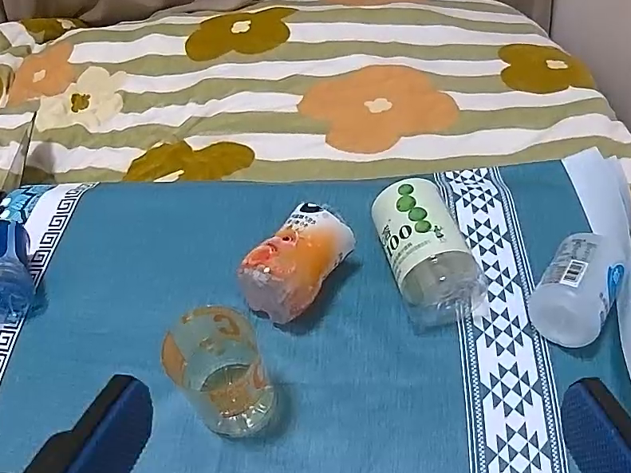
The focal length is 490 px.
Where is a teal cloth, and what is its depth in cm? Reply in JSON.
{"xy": [376, 458], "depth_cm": 30.3}
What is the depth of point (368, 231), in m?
0.437
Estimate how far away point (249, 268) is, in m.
0.345
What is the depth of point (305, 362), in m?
0.354
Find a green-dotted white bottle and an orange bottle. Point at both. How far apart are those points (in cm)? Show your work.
Green-dotted white bottle: pixel (423, 250), depth ≈ 34.4 cm
Orange bottle: pixel (296, 266), depth ≈ 34.6 cm
Offset in the image plane ≈ 9.1 cm
Depth offset = 34.6 - 34.4 = 0.2 cm
Straight-line distance = sqrt(offset in the image plane^2 + depth offset^2) = sqrt(9.1^2 + 0.2^2) = 9.1 cm
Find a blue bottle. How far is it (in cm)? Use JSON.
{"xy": [1, 266], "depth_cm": 35.0}
